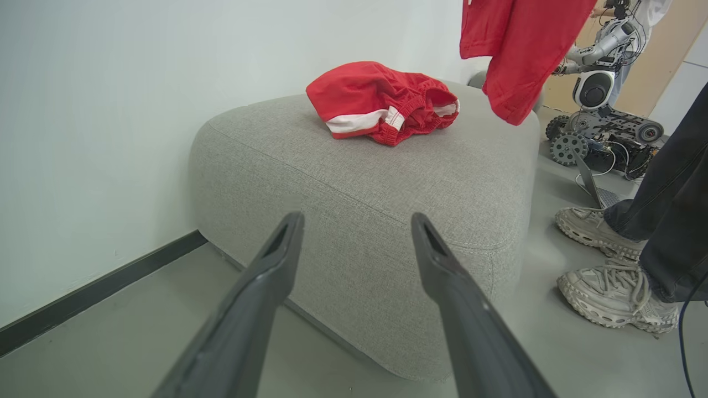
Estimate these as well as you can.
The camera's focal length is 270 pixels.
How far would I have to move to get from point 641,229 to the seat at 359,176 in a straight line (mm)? 862 millimeters
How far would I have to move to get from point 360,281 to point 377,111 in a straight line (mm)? 236 millimeters
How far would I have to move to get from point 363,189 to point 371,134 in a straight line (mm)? 107 millimeters
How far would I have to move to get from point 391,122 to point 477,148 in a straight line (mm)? 167 millimeters
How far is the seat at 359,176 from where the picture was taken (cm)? 34.9 centimeters
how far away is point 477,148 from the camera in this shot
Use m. 0.446 meters
